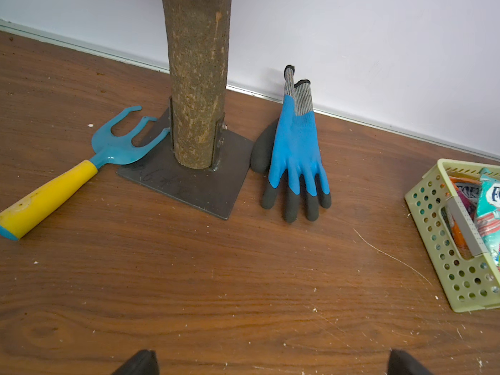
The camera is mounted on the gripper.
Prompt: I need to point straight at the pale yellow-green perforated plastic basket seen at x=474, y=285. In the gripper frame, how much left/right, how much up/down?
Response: right by 11 inches; down by 5 inches

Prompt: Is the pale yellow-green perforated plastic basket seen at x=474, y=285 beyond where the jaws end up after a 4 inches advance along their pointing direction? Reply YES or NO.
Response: YES

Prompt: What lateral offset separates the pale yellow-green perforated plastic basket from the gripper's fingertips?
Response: right by 11 inches

